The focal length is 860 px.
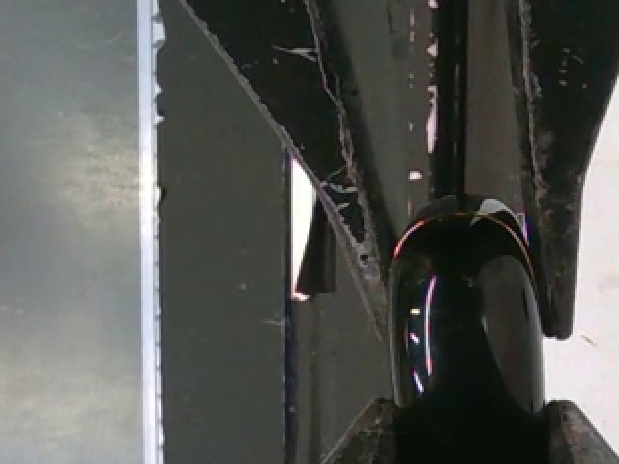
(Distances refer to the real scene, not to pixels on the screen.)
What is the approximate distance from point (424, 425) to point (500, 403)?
1.2cm

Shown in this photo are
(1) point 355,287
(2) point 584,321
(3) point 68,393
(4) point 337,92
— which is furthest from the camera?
(3) point 68,393

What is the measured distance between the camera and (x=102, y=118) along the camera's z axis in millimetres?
387

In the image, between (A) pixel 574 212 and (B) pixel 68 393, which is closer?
(A) pixel 574 212

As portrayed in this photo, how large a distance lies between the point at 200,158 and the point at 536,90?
26.5 centimetres

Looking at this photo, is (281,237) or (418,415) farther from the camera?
(281,237)

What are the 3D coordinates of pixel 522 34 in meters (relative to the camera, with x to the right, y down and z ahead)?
(0.026, -0.024, 0.103)

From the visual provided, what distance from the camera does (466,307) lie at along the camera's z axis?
11.9 cm

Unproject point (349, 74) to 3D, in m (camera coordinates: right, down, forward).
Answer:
(0.006, -0.020, 0.113)

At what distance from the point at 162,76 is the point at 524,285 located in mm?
273

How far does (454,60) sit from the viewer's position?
32.0 cm

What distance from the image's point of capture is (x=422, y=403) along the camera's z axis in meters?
0.122

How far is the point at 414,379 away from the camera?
0.123 meters

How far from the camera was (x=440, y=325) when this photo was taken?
0.120 metres

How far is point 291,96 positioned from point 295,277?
23.4 centimetres

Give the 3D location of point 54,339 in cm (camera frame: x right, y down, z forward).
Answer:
(-10.9, 4.8, 40.0)

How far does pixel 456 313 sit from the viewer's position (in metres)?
0.119

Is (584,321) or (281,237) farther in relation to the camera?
(281,237)

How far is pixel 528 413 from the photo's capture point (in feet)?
0.397

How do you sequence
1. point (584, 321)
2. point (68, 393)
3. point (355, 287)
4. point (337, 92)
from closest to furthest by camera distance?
1. point (337, 92)
2. point (584, 321)
3. point (355, 287)
4. point (68, 393)

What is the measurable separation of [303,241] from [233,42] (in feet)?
0.778

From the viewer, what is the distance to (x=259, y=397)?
13.90 inches

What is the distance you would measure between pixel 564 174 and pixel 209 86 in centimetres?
25.7
